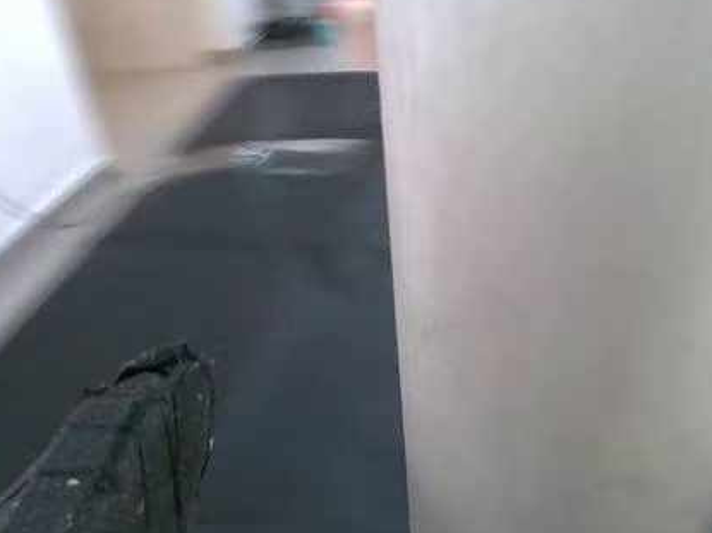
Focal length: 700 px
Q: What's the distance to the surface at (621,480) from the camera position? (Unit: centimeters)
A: 6.0
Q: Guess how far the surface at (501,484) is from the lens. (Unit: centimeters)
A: 6.4
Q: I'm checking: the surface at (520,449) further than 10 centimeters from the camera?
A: No.
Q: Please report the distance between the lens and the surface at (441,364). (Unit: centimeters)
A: 6.3
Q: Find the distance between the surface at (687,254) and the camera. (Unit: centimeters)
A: 5.1
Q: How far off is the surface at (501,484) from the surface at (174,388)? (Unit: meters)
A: 0.041
